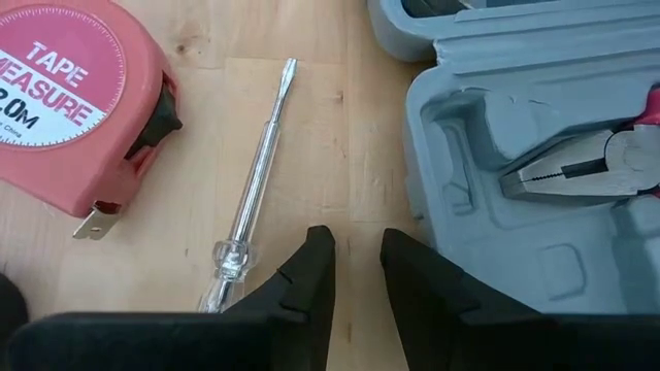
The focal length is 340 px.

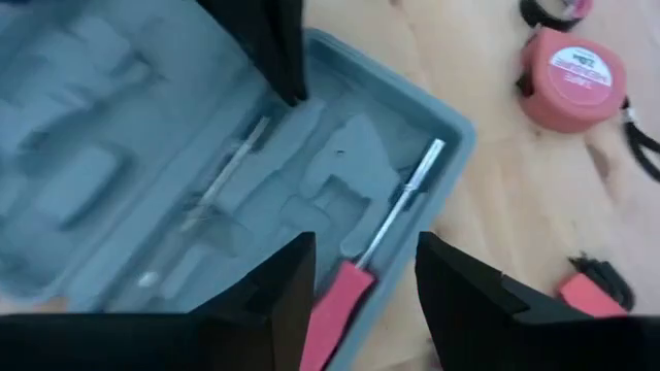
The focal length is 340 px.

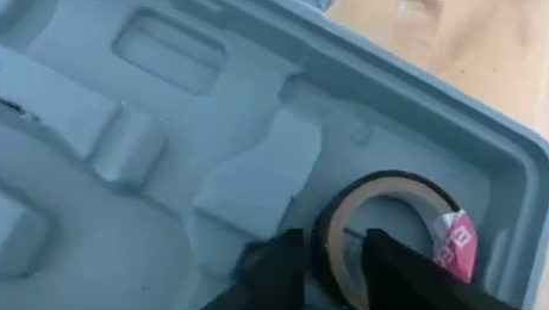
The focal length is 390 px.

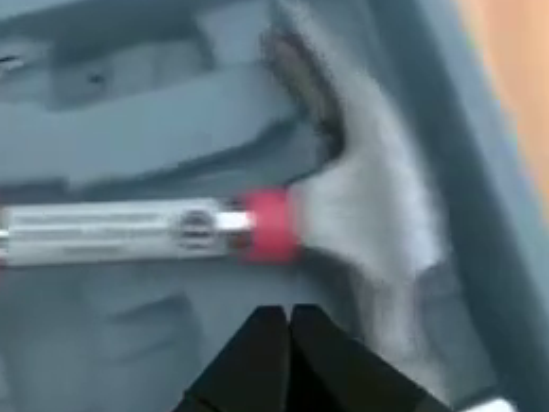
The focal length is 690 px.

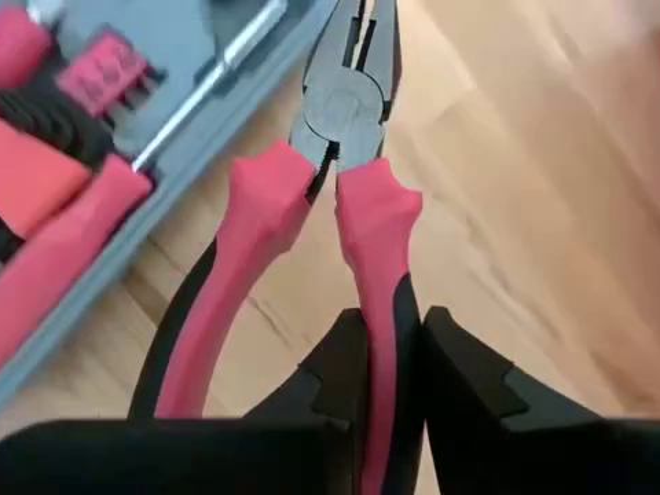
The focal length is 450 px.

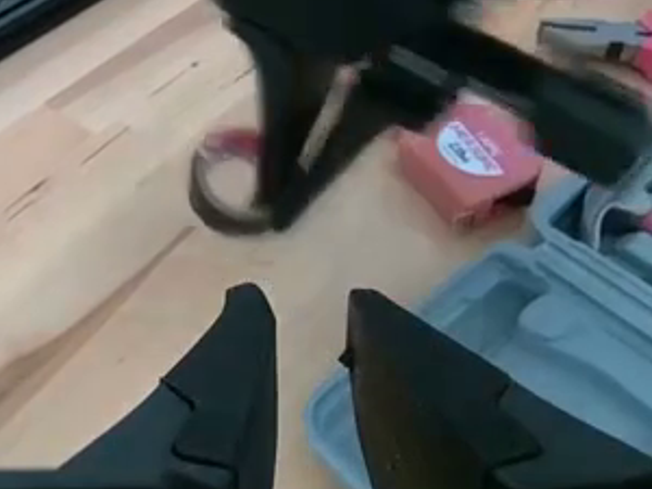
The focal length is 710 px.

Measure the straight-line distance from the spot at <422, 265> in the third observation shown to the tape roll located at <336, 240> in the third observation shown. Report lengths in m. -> around 0.024 meters
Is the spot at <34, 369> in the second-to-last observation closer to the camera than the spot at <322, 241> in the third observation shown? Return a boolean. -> false
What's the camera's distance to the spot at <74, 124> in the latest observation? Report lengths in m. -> around 0.365 meters
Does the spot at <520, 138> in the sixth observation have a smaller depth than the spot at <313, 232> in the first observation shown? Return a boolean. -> false
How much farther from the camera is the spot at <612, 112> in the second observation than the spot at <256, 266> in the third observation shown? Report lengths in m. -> 0.128 meters
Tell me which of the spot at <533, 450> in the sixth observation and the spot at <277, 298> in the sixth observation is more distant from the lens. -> the spot at <277, 298> in the sixth observation
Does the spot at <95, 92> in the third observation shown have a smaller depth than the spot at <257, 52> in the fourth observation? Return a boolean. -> true
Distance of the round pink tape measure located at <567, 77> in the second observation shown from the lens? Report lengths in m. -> around 0.210 meters
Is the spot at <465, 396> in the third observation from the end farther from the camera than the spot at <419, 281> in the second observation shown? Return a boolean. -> true
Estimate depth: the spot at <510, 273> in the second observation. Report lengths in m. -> around 0.196 meters
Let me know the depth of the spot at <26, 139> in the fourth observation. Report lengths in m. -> around 0.119 meters
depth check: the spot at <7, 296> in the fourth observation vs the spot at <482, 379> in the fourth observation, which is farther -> the spot at <482, 379> in the fourth observation
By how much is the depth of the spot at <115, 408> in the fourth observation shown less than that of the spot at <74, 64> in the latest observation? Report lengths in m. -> 0.279 meters
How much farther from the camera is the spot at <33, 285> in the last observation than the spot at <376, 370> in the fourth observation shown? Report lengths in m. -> 0.217 meters
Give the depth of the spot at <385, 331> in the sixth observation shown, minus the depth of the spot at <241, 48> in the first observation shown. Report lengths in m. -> -0.026 meters
